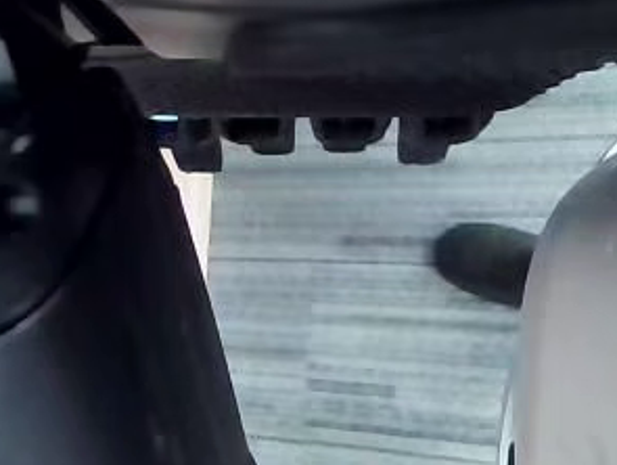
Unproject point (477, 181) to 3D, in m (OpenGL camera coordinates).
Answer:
(0.144, 0.043, -0.559)

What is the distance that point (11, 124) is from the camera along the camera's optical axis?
0.049m

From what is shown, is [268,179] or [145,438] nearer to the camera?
[145,438]

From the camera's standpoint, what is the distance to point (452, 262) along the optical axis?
54.5cm

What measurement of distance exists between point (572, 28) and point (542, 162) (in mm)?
517

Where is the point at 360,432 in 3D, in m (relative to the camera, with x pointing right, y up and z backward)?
(0.047, -0.182, -0.565)

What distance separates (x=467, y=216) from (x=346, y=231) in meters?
0.107

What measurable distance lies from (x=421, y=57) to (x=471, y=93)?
0.020m

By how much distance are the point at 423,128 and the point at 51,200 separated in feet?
0.248

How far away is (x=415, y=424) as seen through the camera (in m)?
0.552

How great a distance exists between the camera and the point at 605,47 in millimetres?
65

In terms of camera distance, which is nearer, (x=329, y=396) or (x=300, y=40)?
(x=300, y=40)

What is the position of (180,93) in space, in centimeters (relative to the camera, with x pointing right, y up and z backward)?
(-1.6, 1.7, -7.8)

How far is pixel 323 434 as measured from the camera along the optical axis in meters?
0.575

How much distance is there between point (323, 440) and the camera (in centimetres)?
57.4

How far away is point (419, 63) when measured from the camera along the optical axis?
0.067 m

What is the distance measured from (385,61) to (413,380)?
0.520 meters

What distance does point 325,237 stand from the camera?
0.594m

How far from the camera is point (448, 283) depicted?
0.556m

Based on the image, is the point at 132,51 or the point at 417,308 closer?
the point at 132,51

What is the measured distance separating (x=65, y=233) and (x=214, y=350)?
28mm
